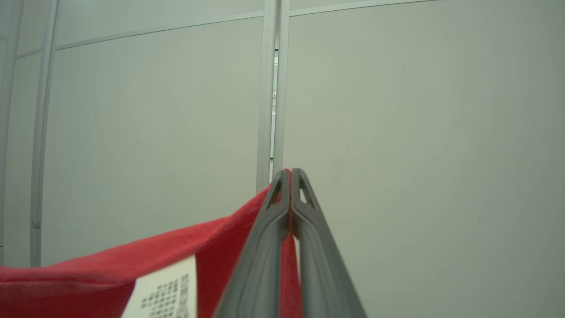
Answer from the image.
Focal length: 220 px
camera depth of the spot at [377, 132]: 23 inches.
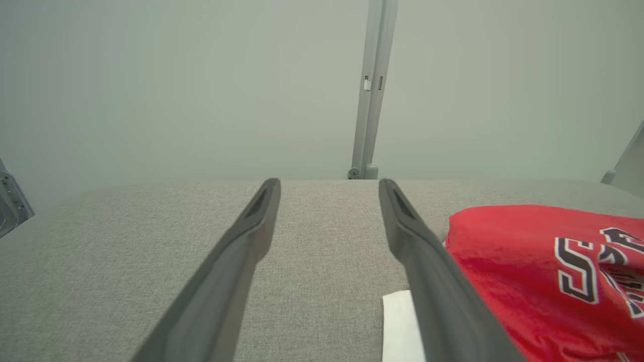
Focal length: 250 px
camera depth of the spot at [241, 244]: 3 inches.
